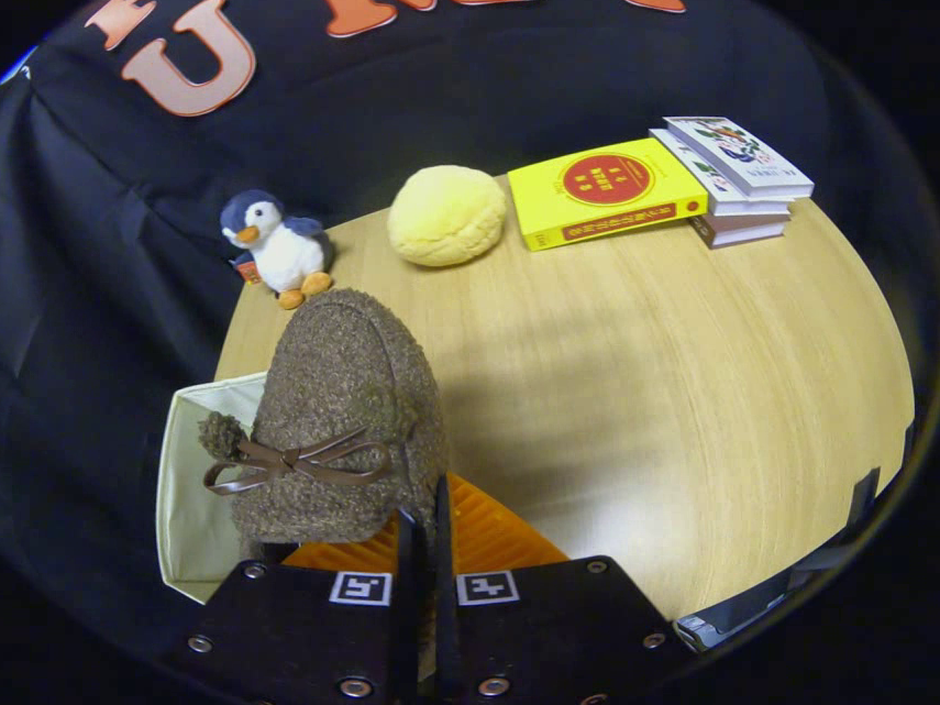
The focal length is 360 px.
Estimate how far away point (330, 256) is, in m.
0.63
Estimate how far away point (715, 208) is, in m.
0.34
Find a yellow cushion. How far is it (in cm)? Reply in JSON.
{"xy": [446, 215], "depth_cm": 43.8}
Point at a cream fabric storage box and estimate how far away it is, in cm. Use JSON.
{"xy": [189, 494], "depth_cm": 28.5}
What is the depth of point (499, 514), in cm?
10.6
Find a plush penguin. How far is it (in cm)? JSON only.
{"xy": [279, 246], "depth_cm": 53.7}
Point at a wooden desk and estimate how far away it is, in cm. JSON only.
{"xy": [681, 384], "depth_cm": 31.3}
